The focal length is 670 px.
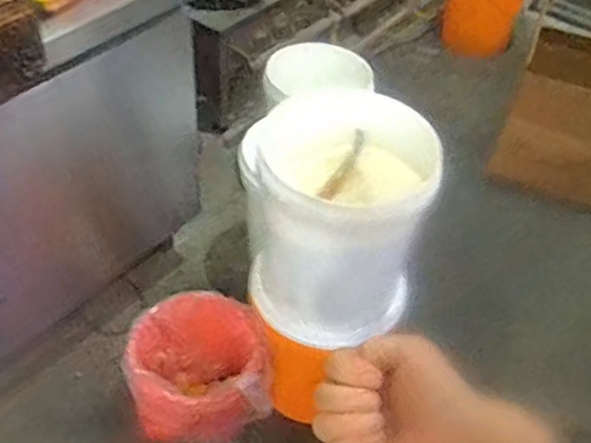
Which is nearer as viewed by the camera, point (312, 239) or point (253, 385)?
point (312, 239)

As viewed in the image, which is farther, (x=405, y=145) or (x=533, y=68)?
(x=533, y=68)

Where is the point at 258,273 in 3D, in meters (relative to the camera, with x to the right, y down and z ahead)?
(-0.071, 0.101, 1.300)

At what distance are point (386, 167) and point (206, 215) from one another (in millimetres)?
763

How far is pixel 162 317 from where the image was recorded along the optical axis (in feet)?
4.772

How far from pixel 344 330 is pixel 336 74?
0.827 m

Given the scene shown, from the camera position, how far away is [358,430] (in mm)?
413

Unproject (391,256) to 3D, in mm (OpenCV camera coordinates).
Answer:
(160, 60, 1128)

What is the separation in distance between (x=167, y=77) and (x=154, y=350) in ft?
2.074

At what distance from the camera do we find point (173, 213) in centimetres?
180.0

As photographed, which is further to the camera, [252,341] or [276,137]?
[252,341]

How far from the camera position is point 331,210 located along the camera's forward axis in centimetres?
107.6

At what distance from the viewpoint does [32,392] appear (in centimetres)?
155.7

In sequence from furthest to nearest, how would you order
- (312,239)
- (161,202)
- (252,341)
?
1. (161,202)
2. (252,341)
3. (312,239)

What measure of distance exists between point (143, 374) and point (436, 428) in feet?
3.124

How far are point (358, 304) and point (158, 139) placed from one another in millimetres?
766

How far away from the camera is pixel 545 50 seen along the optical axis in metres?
2.031

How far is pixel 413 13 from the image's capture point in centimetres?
264.9

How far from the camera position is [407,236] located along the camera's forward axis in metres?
1.127

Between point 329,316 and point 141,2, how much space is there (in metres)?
0.703

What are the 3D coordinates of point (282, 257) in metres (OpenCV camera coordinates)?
(-0.022, 0.065, 1.194)

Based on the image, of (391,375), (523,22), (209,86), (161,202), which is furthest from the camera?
(523,22)

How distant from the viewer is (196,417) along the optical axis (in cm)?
125.4
